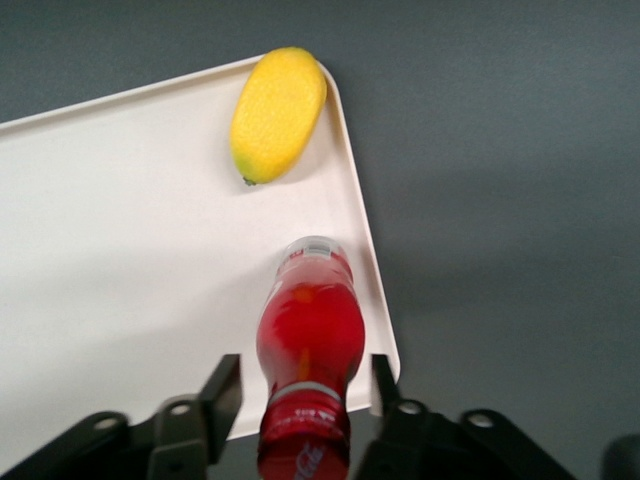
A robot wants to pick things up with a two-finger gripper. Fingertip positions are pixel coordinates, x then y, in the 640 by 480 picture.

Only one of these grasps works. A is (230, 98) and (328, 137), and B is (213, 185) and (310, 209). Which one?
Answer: A

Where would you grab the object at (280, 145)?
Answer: [[227, 100], [326, 145]]

